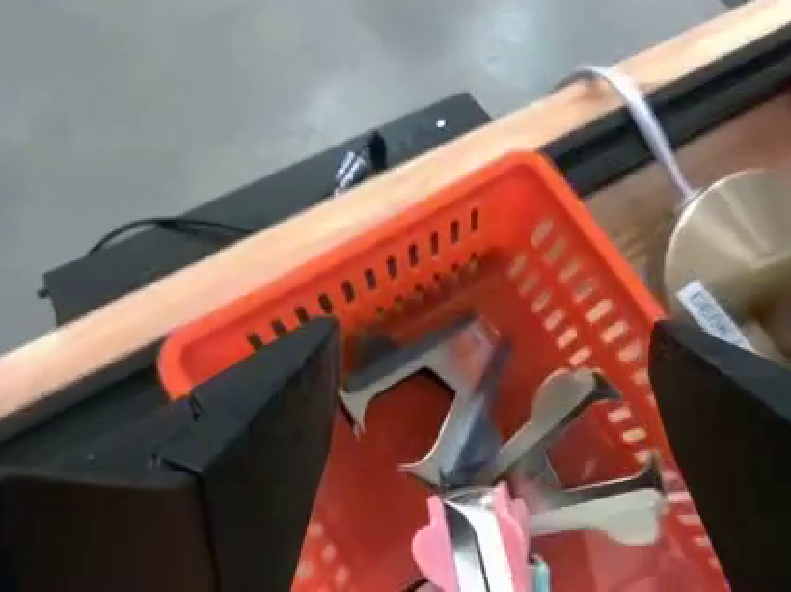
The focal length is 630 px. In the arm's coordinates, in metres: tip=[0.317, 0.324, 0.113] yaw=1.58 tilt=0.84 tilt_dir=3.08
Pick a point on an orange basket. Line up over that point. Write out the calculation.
Orange basket: pixel (500, 253)
Spot straight below the gripper: (454, 451)
Offset right in the image ≈ 0.015 m
Offset up in the image ≈ 0.062 m
Image right, in the arm's axes = (cos(yaw), sin(yaw)) = (cos(1.58), sin(1.58)) = (-0.009, 1.000)
Image up, in the arm's axes = (-sin(yaw), cos(yaw)) = (-1.000, -0.009)
Move = offset right × image right + offset up × image up = 0.015 × (-0.009, 1.000) + 0.062 × (-1.000, -0.009) = (-0.062, 0.014) m
Target = tip + move = (0.317, 0.324) + (-0.062, 0.014) = (0.255, 0.338) m
Distance to move = √((-0.062)² + 0.014²) = 0.064 m
Lined up before the move (within 0.02 m)? 0.064 ≥ 0.02, so no
